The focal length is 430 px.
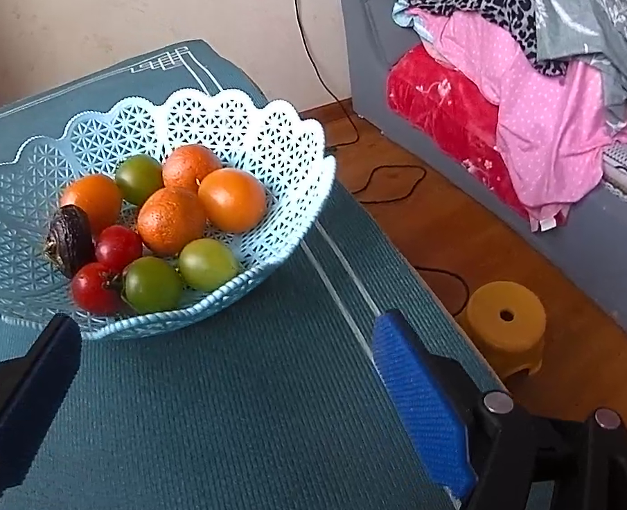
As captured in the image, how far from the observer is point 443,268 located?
1.151 meters

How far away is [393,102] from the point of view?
57.97 inches

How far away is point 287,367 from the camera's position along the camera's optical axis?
188 mm

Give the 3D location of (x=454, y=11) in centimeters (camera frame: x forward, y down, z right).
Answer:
(112.0, -72.4, 47.5)

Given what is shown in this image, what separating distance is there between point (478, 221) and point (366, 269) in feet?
3.771

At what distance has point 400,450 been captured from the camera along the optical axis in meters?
0.157

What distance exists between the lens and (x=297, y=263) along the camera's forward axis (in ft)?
0.770

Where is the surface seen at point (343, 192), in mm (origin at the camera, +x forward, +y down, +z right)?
(276, -40, 20)

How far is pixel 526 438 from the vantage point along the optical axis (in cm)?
7.0

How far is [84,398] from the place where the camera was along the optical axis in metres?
0.173

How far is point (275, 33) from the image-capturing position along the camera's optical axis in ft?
4.896

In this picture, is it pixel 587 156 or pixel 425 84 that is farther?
pixel 425 84

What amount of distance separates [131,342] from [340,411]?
0.349 ft

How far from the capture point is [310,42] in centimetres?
158.0

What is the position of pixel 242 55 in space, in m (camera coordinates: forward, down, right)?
(1.483, -0.761, -0.254)

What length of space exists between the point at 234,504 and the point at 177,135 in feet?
0.805

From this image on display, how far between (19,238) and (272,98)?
1578 mm

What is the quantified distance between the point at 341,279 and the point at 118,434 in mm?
134

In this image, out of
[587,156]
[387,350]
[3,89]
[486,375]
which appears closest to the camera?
[387,350]

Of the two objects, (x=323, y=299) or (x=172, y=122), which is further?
(x=172, y=122)

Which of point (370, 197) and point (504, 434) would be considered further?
point (370, 197)

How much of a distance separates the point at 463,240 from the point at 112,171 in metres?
1.113

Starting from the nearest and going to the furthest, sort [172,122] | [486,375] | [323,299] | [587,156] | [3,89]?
[486,375]
[323,299]
[172,122]
[587,156]
[3,89]
